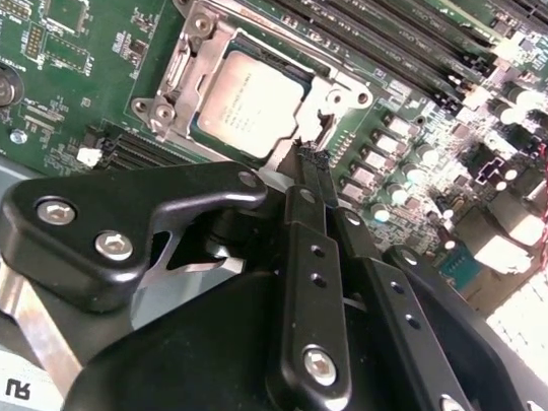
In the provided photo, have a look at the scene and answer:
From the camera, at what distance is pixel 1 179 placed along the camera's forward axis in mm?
207

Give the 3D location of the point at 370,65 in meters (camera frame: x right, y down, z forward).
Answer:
(0.045, -0.065, 0.185)

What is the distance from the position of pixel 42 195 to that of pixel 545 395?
0.109m

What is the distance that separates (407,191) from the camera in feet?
0.721

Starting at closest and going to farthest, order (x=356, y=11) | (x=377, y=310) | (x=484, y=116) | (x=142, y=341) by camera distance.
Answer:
1. (x=142, y=341)
2. (x=377, y=310)
3. (x=356, y=11)
4. (x=484, y=116)

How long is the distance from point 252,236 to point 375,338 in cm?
4.4

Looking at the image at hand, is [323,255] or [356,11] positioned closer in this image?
[323,255]

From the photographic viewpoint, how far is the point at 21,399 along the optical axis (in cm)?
13.7

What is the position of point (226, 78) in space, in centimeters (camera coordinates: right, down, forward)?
(-2.2, -5.8, 18.3)

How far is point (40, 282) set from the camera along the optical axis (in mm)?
70

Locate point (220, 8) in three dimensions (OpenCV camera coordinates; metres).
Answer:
(-0.023, -0.086, 0.171)

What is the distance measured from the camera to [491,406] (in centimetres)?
8.4

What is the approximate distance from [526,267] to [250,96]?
0.167m

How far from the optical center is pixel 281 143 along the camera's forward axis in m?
0.199

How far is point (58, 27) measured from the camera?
0.180 meters

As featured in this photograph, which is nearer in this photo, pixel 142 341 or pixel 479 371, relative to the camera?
pixel 142 341

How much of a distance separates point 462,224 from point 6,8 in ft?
0.832

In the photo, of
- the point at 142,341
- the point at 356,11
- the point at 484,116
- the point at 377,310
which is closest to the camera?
the point at 142,341

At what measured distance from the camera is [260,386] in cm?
6.5

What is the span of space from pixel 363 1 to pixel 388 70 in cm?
3.3

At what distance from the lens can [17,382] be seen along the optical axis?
0.459ft

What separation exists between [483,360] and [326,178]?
3.09 inches
